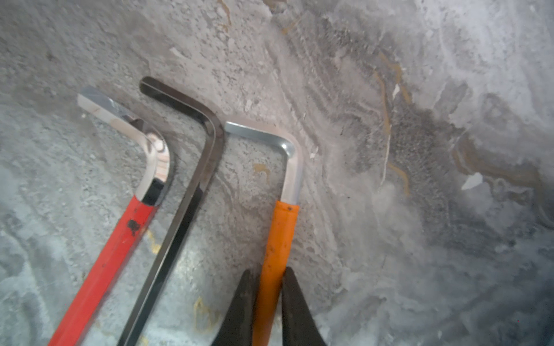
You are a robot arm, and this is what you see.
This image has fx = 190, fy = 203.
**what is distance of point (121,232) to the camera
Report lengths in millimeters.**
86

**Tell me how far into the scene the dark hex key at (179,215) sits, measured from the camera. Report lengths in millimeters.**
94

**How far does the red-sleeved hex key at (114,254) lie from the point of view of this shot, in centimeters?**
8.6

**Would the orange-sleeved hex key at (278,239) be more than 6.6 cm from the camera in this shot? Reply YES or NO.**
YES

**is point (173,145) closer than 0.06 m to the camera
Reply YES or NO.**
NO

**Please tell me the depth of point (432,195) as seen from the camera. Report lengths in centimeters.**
10.3

